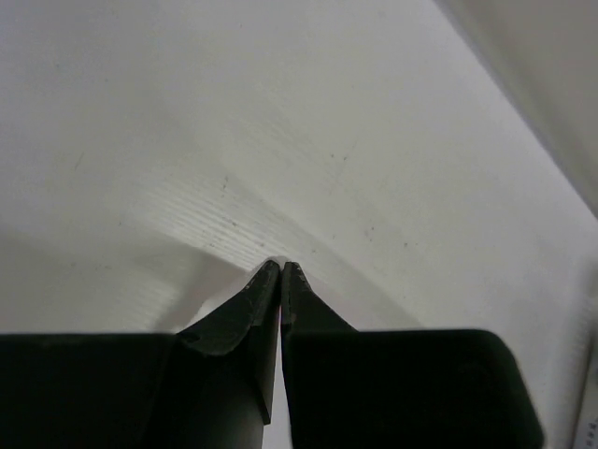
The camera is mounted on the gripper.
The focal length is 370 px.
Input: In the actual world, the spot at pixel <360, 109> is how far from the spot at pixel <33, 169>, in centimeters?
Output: 21.2
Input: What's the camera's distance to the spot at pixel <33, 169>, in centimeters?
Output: 17.2
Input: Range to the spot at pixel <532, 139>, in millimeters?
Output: 407
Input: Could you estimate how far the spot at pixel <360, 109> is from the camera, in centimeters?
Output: 27.5
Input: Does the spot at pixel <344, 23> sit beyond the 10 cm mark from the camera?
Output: yes
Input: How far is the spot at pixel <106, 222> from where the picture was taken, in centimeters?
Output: 18.9
